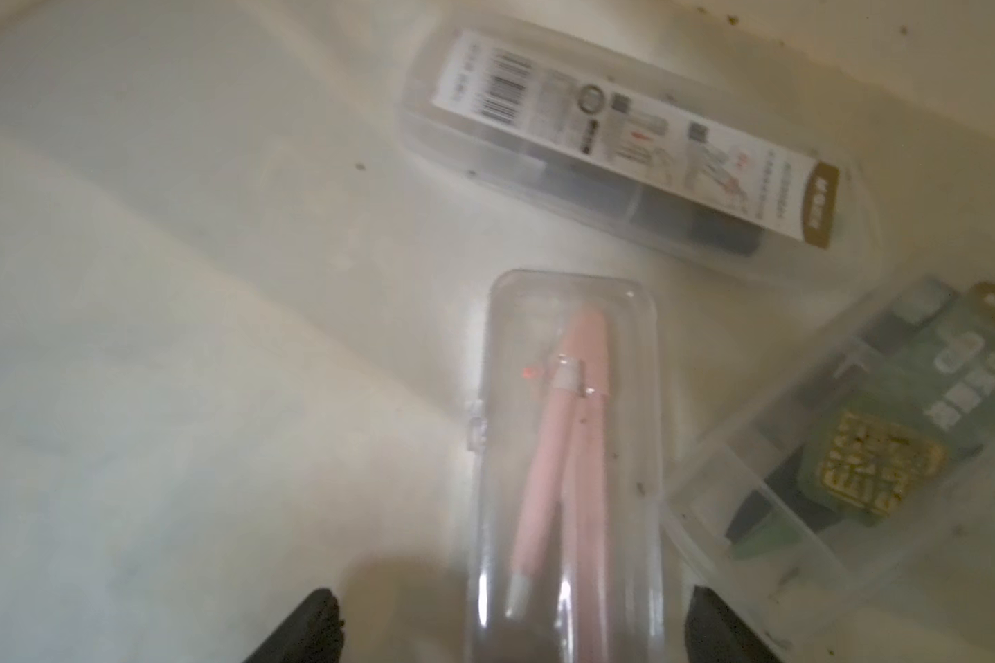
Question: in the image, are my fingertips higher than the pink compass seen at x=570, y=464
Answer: no

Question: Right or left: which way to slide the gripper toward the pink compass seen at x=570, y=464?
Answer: right

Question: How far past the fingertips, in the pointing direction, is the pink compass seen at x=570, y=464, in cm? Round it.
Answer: 3 cm

